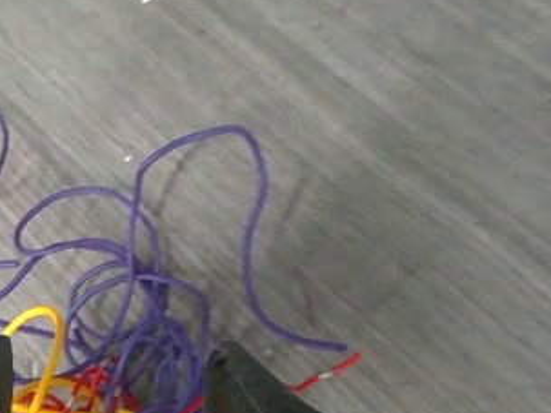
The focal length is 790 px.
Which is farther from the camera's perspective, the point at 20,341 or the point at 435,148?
the point at 20,341

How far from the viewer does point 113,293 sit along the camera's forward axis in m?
0.227

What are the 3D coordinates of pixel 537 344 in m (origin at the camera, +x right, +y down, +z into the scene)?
(0.057, 0.031, 0.188)

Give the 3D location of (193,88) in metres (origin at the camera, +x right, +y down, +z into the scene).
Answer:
(-0.023, -0.033, 0.220)

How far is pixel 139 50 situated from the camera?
22.7 cm

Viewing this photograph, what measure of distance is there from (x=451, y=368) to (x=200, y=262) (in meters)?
0.069

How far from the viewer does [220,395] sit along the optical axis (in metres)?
0.112

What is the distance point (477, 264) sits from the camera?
19.3 cm

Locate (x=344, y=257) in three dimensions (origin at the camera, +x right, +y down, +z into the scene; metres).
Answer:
(0.016, 0.013, 0.204)

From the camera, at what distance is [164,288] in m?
0.220

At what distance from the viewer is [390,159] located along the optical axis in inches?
7.91

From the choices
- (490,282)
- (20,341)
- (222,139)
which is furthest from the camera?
(20,341)

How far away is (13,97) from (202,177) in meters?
0.072

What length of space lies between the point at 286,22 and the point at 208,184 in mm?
47

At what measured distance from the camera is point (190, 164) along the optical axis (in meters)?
0.219

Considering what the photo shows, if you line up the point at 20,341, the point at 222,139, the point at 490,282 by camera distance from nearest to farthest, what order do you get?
the point at 490,282 → the point at 222,139 → the point at 20,341

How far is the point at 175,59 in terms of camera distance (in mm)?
222

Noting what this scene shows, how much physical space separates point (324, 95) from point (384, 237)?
39mm

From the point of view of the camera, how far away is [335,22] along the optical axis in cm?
20.7

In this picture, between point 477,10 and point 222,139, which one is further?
point 222,139

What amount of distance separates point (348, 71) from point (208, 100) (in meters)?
0.038
